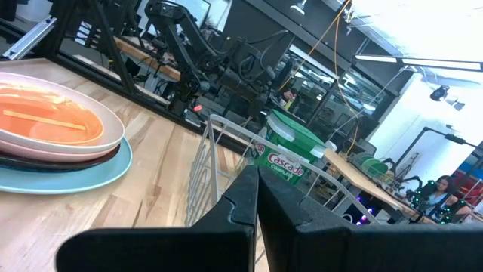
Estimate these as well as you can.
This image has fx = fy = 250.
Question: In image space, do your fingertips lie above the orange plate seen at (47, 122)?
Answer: No.

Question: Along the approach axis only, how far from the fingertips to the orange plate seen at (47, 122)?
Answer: Around 25.3 centimeters to go.

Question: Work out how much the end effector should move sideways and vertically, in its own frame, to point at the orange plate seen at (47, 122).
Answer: You'd move 30.1 centimeters left and 5.7 centimeters down.

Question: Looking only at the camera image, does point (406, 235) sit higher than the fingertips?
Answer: No.

